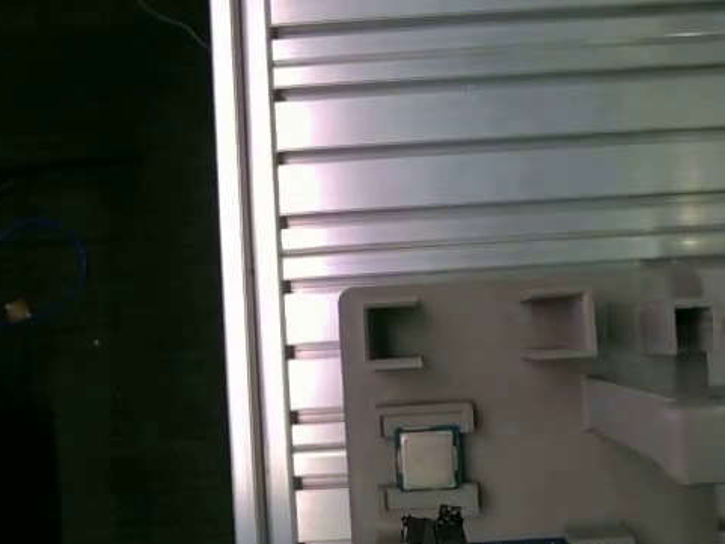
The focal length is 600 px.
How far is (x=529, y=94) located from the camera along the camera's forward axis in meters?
0.371

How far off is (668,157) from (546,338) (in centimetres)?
13.7

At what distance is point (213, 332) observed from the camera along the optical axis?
48.93 inches

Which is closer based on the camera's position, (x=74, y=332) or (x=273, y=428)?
(x=273, y=428)

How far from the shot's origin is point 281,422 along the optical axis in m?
0.362

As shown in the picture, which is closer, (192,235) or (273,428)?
(273,428)

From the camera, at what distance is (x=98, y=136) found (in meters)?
1.300

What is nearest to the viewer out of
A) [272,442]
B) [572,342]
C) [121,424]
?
[572,342]

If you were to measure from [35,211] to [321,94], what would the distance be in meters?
1.122

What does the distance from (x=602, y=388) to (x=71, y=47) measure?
1369 millimetres

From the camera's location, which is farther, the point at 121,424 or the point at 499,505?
the point at 121,424

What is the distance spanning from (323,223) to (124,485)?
1.072m

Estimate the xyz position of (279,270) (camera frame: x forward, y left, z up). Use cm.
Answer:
(37.3, 5.1, 0.1)

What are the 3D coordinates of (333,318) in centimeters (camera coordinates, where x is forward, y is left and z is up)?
(36.7, 1.7, -2.9)

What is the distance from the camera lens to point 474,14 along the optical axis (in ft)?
1.241

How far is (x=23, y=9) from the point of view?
1346 mm

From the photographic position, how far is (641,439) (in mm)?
247

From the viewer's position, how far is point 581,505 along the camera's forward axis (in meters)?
0.337

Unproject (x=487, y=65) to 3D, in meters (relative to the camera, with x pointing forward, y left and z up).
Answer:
(0.375, -0.078, 0.128)

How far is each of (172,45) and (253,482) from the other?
1173 mm

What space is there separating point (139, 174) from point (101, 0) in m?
0.387

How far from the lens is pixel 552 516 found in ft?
1.108

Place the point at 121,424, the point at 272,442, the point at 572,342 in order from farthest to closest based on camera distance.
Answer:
the point at 121,424, the point at 272,442, the point at 572,342
